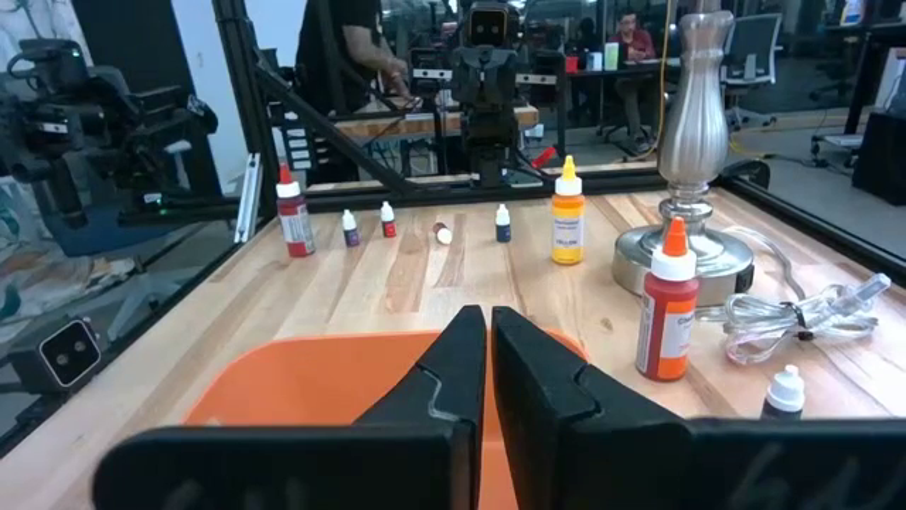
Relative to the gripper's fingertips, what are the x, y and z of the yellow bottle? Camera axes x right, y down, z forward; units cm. (11.4, -8.5, 38.0)
